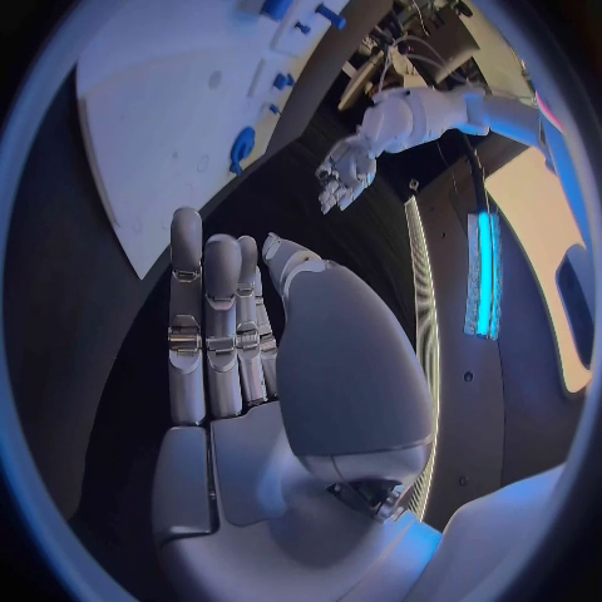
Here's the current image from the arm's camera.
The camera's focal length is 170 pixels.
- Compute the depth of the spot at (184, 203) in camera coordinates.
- Depth: 21.4 cm.
